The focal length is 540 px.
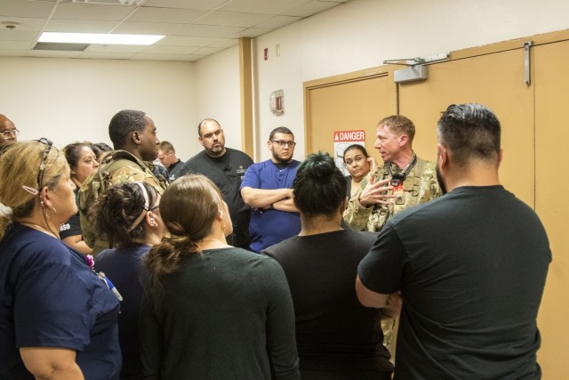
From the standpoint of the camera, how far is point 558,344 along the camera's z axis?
3127 mm

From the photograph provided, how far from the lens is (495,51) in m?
3.34

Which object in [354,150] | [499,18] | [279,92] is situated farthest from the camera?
[279,92]

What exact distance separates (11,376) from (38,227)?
410 millimetres

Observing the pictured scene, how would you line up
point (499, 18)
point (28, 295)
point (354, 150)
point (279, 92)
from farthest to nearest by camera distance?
point (279, 92) → point (354, 150) → point (499, 18) → point (28, 295)

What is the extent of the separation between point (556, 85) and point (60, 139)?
600 cm

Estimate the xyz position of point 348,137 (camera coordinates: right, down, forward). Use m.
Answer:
(0.55, -0.46, 4.72)

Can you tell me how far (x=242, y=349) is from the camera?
1515 mm

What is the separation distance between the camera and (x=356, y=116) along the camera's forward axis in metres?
4.61

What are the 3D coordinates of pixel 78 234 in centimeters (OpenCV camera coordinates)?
(-115, 25, 304)

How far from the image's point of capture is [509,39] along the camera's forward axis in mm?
3270

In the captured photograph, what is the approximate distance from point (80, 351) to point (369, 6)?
12.2ft

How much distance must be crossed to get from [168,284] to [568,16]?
265 cm

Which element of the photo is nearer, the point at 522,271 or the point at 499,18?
the point at 522,271

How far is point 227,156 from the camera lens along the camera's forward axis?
459cm

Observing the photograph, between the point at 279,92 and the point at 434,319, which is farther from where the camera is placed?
the point at 279,92

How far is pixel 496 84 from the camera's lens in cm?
337

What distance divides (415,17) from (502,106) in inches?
40.7

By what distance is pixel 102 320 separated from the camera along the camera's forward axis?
4.99 feet

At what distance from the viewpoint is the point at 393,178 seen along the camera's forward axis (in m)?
3.11

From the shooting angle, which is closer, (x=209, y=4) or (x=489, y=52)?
(x=489, y=52)

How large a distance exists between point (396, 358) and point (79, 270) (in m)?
0.94

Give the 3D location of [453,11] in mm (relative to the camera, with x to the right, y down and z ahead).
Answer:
(1133, -1196, 3631)
